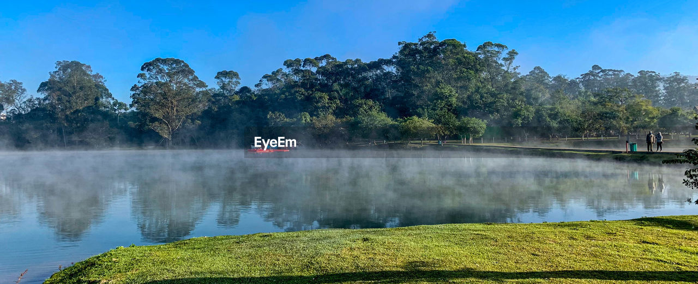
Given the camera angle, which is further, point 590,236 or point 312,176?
point 312,176

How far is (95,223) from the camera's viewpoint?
12180mm

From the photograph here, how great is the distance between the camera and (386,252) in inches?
257

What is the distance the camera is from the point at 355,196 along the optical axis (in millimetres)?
16453

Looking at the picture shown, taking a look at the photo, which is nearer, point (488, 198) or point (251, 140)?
point (488, 198)

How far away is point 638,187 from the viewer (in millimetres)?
16719

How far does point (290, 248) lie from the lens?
7.04 m

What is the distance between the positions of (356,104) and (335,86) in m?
8.28

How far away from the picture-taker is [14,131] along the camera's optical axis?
250 ft

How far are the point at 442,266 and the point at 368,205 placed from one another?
8.75 meters

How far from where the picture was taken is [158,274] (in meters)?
5.75

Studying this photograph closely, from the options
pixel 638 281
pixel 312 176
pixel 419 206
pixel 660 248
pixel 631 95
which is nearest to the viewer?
pixel 638 281

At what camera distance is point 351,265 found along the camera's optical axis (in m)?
5.83

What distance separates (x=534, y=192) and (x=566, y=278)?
1236 cm

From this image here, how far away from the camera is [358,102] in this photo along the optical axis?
228ft

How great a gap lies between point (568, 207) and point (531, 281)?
30.8ft

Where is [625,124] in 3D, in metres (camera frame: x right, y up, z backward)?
(30.98, 1.96, -47.31)

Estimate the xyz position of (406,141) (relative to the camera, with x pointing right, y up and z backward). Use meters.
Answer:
(7.51, 0.07, -55.09)

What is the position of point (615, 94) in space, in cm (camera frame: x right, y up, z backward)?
(3680, 662, -5816)

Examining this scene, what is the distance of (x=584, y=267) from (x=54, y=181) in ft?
86.2

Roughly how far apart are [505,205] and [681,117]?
51718mm

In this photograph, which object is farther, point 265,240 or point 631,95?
point 631,95

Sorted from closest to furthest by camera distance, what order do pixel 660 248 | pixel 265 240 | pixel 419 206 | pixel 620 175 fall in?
pixel 660 248 < pixel 265 240 < pixel 419 206 < pixel 620 175
